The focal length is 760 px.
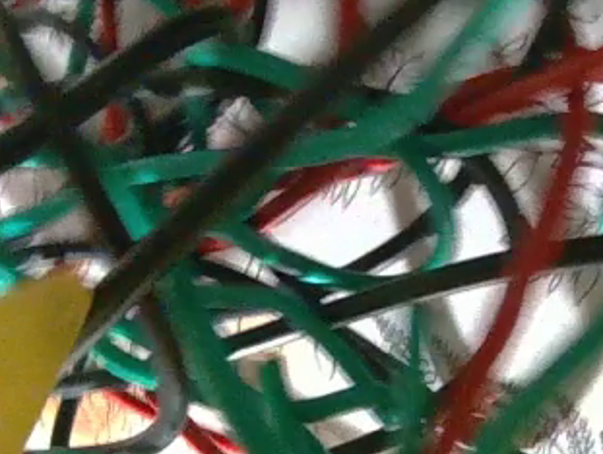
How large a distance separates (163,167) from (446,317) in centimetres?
4.7

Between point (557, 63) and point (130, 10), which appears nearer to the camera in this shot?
point (557, 63)

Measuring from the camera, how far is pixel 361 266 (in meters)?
0.115

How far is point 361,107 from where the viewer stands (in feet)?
0.342

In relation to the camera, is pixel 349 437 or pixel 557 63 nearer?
pixel 557 63

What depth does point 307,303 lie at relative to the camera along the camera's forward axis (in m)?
0.102

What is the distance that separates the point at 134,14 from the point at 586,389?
9.0cm

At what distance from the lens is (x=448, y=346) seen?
0.369ft

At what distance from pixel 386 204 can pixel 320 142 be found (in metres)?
0.023

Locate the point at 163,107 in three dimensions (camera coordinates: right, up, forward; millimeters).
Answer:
(-19, 17, 108)

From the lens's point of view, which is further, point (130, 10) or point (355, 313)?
point (130, 10)

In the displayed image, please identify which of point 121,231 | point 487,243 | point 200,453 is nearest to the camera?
point 121,231

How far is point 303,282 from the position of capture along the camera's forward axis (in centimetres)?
10.6

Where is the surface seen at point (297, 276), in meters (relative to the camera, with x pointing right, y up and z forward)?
(0.000, -0.007, 0.106)

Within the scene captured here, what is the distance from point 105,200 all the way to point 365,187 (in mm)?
45

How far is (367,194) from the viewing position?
11.5cm

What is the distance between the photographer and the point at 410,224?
112mm

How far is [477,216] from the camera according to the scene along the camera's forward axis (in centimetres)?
10.9

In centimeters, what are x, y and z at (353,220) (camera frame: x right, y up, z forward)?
(0.8, 0.1, 11.7)

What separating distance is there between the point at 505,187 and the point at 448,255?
1.2 centimetres

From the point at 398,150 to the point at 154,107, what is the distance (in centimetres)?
3.5

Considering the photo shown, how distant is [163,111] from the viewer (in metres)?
0.109

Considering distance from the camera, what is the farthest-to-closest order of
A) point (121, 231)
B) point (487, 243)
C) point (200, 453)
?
point (200, 453) → point (487, 243) → point (121, 231)
